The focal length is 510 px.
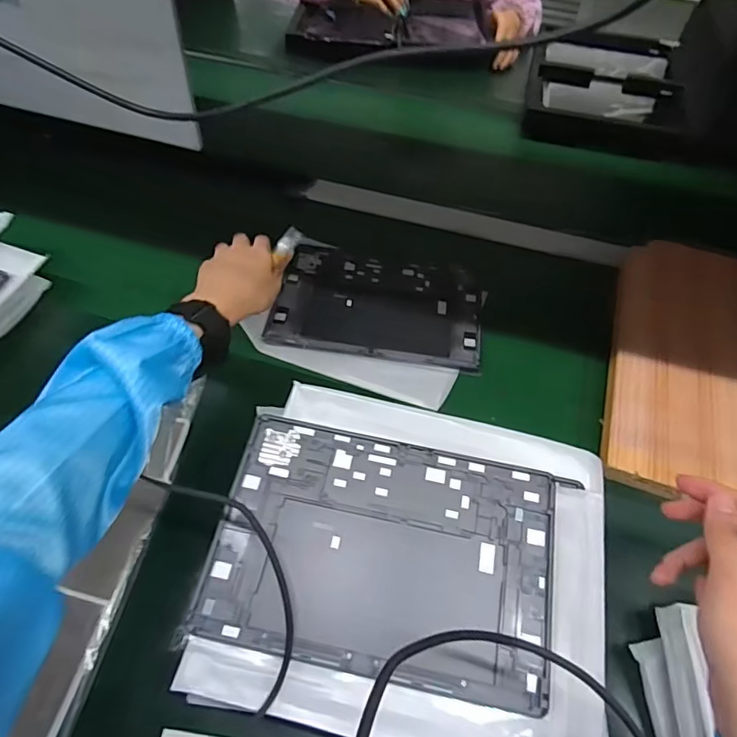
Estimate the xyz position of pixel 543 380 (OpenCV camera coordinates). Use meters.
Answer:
(0.201, 0.012, 0.578)

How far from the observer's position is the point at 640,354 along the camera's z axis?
567 millimetres

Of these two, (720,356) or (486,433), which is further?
(720,356)

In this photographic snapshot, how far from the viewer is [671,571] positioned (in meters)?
0.34

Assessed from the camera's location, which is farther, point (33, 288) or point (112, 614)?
point (33, 288)

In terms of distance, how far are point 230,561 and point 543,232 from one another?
0.62m

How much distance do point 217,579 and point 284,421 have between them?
13.0cm

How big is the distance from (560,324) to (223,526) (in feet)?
1.77

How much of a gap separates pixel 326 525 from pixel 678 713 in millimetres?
299

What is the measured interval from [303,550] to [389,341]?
0.916 ft

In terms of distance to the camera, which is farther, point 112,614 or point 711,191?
point 711,191

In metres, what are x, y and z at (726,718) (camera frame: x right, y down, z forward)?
(0.199, 0.192, 0.288)

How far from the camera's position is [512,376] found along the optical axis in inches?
22.82

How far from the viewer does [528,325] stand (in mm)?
756

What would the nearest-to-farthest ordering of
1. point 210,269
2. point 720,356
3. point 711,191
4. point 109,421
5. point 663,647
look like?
point 109,421
point 663,647
point 210,269
point 720,356
point 711,191

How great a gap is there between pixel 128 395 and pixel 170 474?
170mm

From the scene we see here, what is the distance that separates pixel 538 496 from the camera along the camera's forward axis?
0.42m

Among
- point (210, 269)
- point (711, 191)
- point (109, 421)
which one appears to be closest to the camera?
point (109, 421)

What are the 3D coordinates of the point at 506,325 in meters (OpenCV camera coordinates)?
(0.213, -0.067, 0.770)

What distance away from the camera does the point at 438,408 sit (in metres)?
0.55

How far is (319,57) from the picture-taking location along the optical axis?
1038mm

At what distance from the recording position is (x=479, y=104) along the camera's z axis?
43.68 inches

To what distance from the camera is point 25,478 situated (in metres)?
0.32
